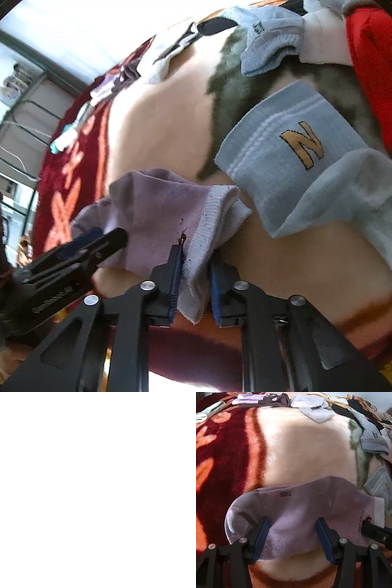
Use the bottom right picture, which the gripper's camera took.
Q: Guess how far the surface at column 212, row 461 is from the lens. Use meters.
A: around 0.136 meters
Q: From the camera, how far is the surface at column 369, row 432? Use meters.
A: around 0.186 meters
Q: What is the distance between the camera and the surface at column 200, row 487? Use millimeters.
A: around 119 millimeters
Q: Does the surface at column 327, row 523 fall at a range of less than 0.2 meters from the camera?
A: yes
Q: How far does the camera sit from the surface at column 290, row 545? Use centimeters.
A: around 10.7 centimeters
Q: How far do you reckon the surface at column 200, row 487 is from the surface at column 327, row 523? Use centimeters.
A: around 18.4 centimeters
